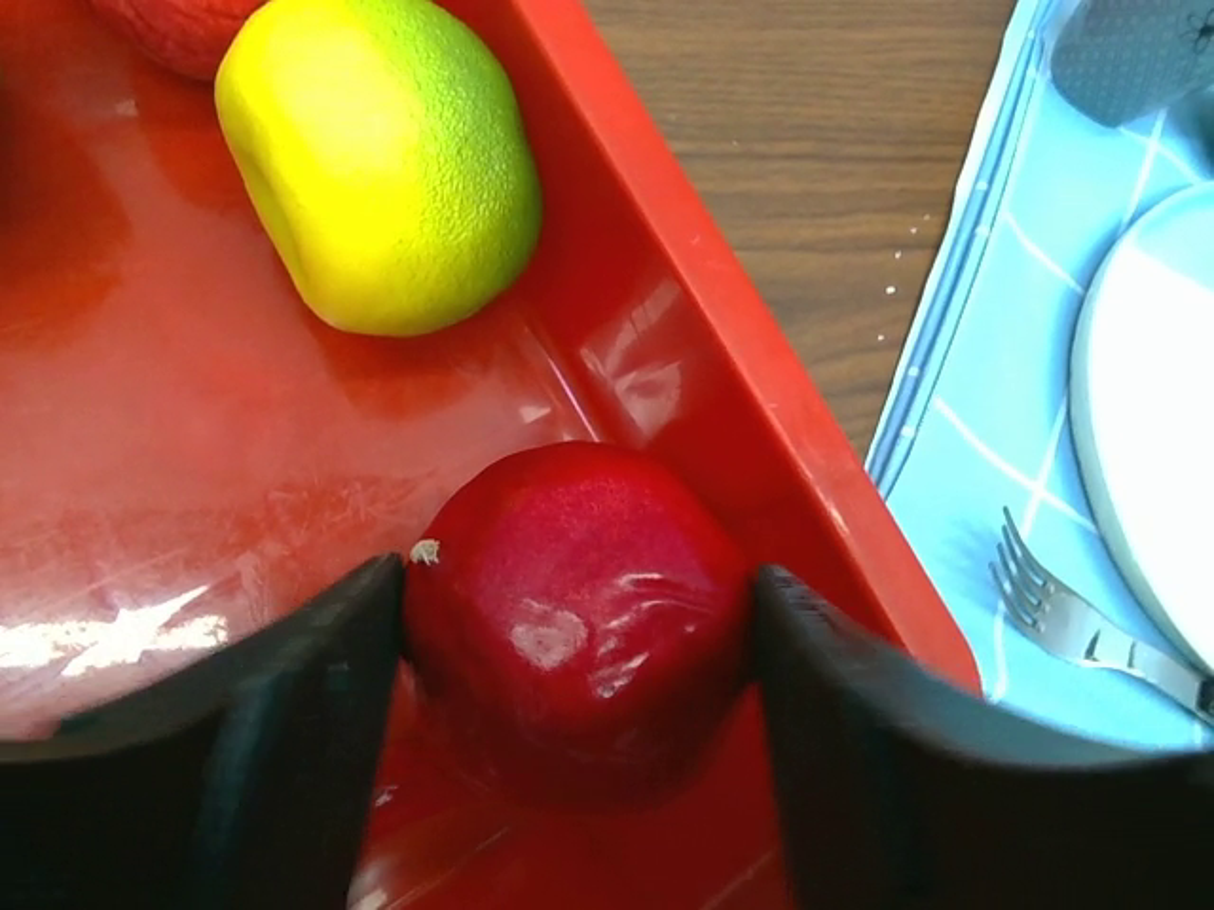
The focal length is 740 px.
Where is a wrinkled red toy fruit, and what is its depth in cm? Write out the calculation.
Position in the image: (575, 596)
Edges: (575, 442), (575, 808)
Size in pixels = 808 − 442 = 366 px
Real size ≈ 6.2 cm
Depth = focal length × real size ÷ size in pixels = 740 × 6.2 ÷ 366 = 12.5 cm
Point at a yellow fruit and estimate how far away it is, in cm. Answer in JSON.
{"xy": [372, 124], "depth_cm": 13.6}
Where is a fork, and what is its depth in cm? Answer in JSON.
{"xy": [1048, 611], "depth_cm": 23.2}
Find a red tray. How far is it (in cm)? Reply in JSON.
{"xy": [213, 450], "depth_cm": 18.1}
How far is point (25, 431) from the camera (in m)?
0.171
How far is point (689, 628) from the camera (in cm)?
11.8
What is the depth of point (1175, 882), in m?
0.040
